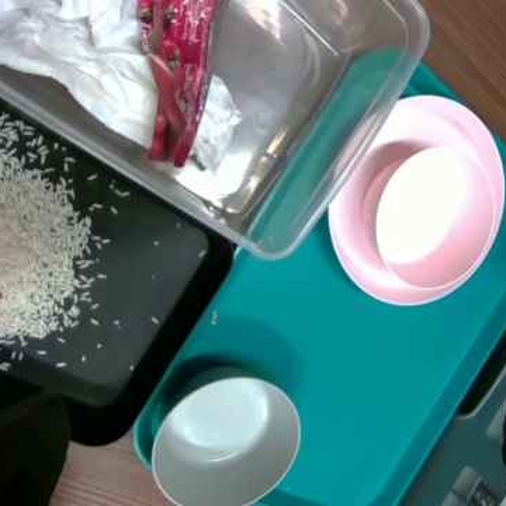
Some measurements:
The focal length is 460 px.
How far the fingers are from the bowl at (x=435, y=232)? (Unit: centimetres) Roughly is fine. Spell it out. thirty-seven centimetres
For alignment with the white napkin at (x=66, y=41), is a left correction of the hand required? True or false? true
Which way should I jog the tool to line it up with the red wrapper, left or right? left
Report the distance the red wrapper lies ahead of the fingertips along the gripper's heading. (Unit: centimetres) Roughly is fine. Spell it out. twenty-five centimetres
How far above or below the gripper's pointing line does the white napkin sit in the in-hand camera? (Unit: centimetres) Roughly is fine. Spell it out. seven centimetres up
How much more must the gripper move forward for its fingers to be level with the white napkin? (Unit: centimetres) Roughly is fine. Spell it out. twenty-three centimetres
